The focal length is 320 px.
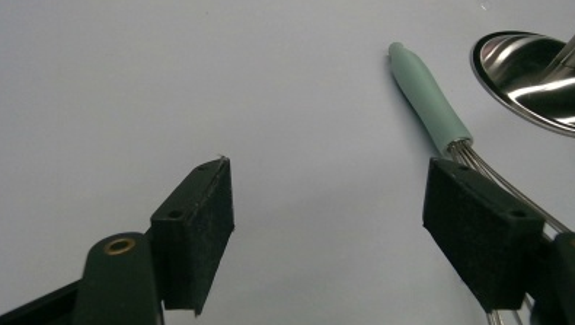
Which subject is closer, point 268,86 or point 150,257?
point 150,257

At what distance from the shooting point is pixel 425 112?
0.22 meters

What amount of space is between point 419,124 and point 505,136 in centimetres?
6.9

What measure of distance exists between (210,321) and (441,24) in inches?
13.88

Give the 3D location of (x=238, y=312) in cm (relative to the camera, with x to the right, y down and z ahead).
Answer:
(-2.5, 7.6, 16.0)

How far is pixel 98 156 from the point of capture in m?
0.21

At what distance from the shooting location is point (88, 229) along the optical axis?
0.18m

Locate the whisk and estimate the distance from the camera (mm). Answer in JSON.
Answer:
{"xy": [431, 99], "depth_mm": 225}

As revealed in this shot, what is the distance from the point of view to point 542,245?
67 mm

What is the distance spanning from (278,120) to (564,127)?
229mm

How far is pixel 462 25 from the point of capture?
1.097 feet

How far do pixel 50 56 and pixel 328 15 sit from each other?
0.26 meters

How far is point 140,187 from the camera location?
0.20 m

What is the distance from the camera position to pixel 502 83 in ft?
0.89

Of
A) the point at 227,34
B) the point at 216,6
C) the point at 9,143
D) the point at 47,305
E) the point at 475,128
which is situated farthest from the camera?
the point at 216,6

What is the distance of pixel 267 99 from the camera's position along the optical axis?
249 mm

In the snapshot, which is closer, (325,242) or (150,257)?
(150,257)

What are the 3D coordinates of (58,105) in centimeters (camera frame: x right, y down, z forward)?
(-16.8, -4.2, 23.5)
